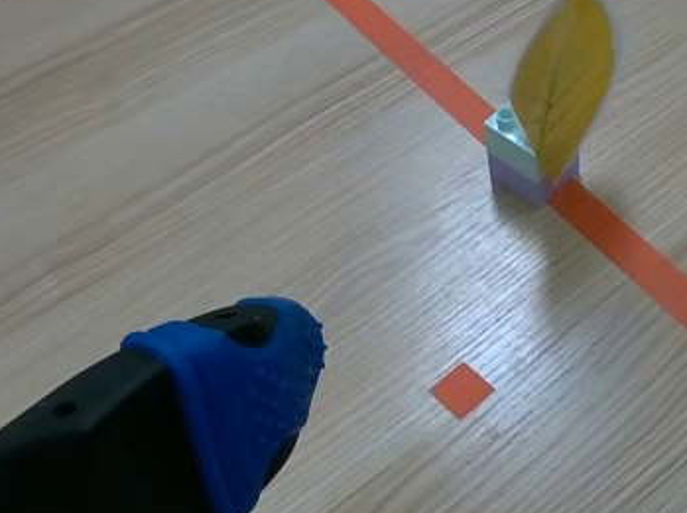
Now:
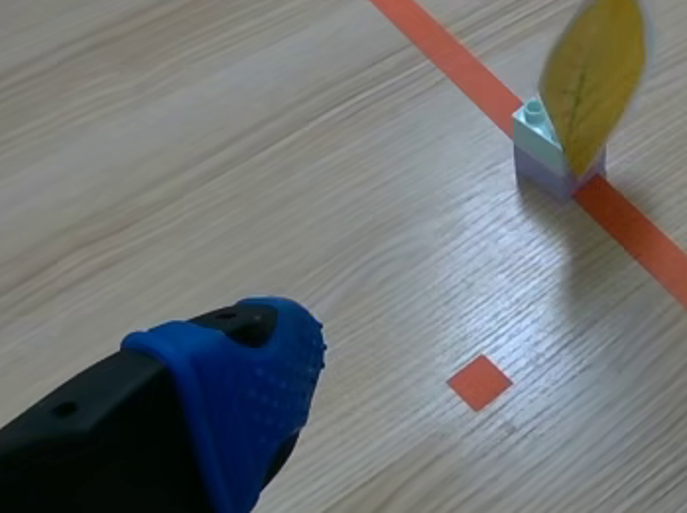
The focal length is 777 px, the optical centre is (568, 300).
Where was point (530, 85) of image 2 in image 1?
[501, 92]
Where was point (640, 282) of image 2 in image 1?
[618, 283]
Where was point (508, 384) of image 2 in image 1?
[491, 390]
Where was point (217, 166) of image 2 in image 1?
[191, 183]
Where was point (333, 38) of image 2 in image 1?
[303, 50]
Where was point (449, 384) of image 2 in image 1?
[432, 393]
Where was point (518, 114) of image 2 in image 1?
[491, 122]
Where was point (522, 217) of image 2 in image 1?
[498, 223]
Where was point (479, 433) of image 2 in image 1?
[463, 440]
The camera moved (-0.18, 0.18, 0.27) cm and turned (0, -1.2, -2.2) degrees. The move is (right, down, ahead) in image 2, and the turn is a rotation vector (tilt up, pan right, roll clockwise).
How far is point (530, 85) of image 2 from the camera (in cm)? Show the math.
Same point in image 1: (501, 92)
Lens distortion: small
Without the rotation = (501, 92) rotated by (0, 1.2, 2.2) degrees = (525, 90)
Disparity in x = 525 - 530 = -5 px, too small to triangulate
Depth ~ 40.3 cm
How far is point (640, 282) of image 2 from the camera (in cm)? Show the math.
Same point in image 1: (618, 283)
Lens distortion: small
Without the rotation = (618, 283) rotated by (0, 1.2, 2.2) degrees = (635, 285)
Disparity in x = 635 - 640 = -5 px, too small to triangulate
Depth ~ 34.6 cm
